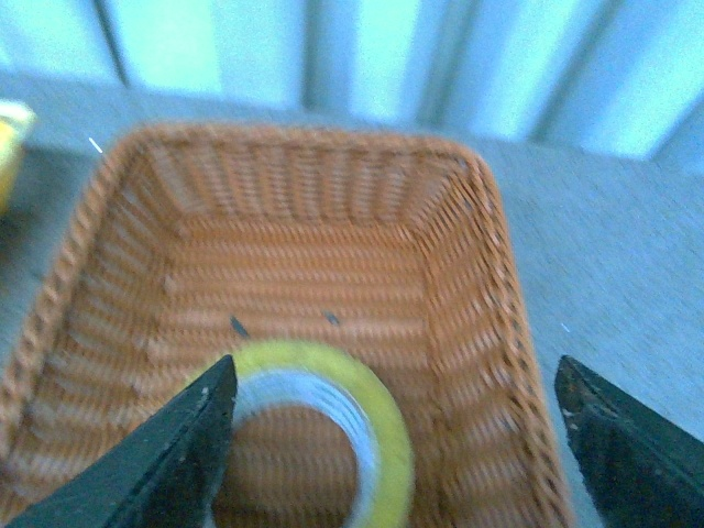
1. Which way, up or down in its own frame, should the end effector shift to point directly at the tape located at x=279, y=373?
Down.
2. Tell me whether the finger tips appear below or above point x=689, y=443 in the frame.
Above.
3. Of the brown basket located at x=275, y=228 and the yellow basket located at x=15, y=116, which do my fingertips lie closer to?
The brown basket.
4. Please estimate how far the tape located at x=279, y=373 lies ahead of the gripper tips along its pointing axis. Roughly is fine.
101 mm.
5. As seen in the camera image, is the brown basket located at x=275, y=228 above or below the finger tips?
Above.
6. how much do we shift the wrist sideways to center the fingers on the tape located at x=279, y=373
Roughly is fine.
47 mm left.
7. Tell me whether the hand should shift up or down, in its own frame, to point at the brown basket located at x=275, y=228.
Down.
